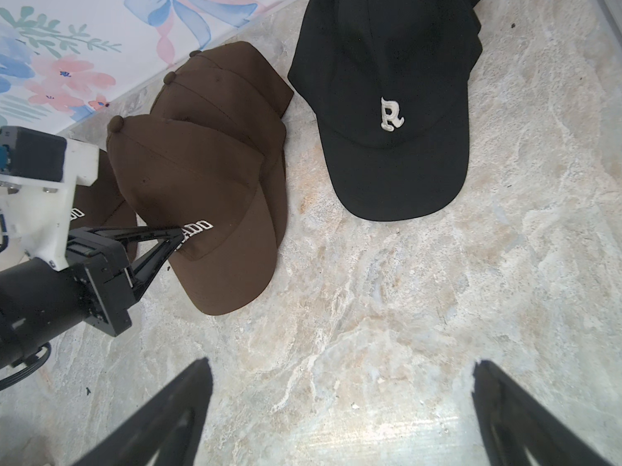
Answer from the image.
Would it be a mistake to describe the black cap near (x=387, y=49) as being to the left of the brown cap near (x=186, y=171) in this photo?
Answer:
yes
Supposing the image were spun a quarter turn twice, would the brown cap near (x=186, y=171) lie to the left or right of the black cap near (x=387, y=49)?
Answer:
right
